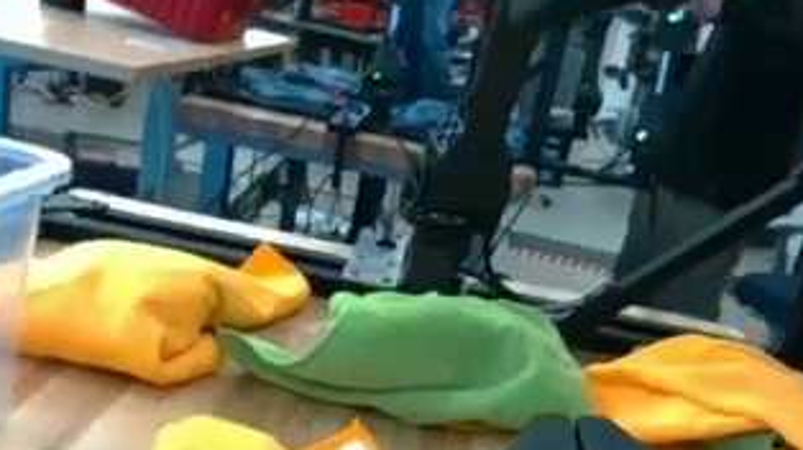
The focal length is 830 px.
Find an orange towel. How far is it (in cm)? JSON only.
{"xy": [699, 387], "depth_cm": 64.2}
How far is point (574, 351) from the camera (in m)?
0.783
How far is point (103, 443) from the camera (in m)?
0.458
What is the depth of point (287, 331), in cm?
66.7
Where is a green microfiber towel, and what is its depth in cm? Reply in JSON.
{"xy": [438, 359], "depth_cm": 56.8}
